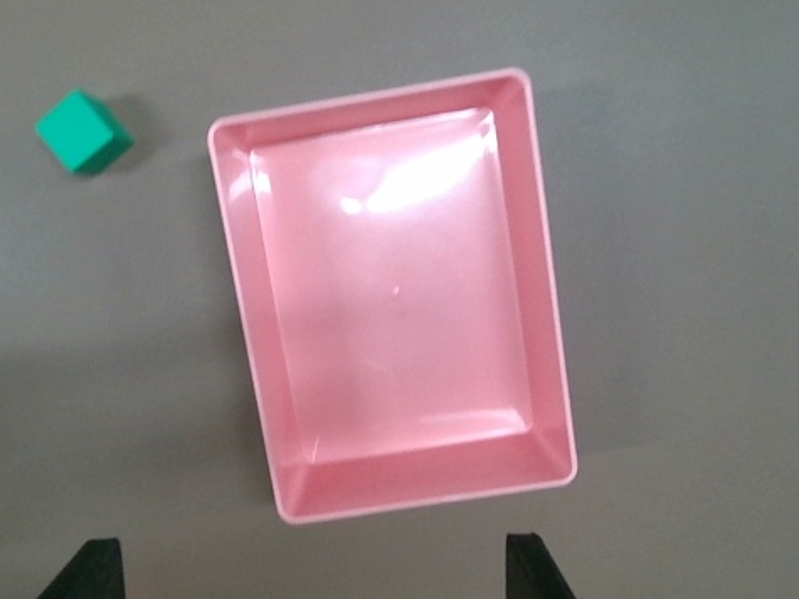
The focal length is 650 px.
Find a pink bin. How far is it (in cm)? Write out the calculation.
Pixel: (547, 323)
Opposite edges: (242, 321), (552, 275)
Span in the image = sqrt((552 - 242)^2 + (321 - 275)^2) = 313 px
True span ≈ 24.4 cm
Distance from the camera = focal length * true span / span in the image = 650 * 24.4 / 313 = 50.7 cm
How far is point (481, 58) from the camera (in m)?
0.562
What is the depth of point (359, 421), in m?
0.615
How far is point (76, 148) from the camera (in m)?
0.533
